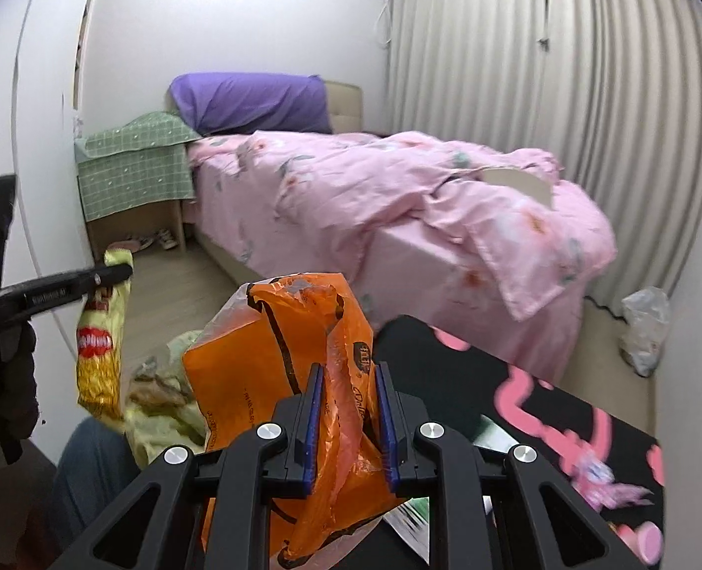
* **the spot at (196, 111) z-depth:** 56.4 inches.
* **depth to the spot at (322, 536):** 3.0 inches.
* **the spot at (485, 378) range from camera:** 14.2 inches.
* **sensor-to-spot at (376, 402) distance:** 4.0 inches.
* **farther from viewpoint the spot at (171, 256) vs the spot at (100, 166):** The spot at (171, 256).
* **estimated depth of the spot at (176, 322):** 44.4 inches.
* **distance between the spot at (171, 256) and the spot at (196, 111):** 34.8 inches.
